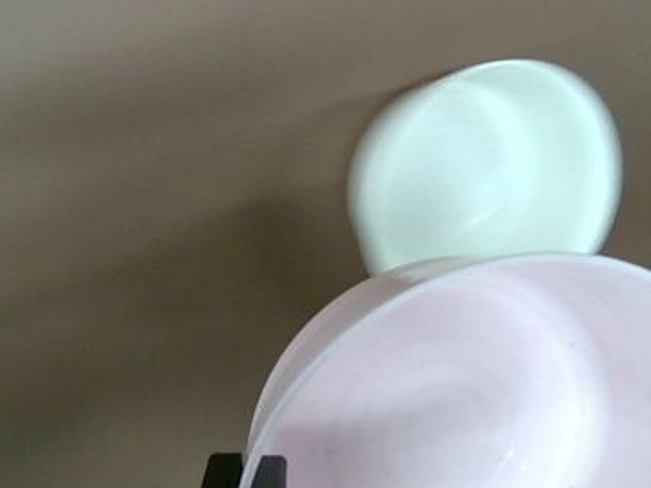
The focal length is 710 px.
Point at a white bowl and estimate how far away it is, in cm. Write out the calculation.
Position in the image: (494, 160)
Endpoints: (351, 174), (618, 149)
Apparent span = sqrt((618 - 351)^2 + (174 - 149)^2) = 268 px
Real span ≈ 13.1 cm
Depth = focal length * real span / apparent span = 710 * 13.1 / 268 = 34.7 cm
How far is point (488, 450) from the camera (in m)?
0.183
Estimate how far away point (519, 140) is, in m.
0.341
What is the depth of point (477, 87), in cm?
32.3
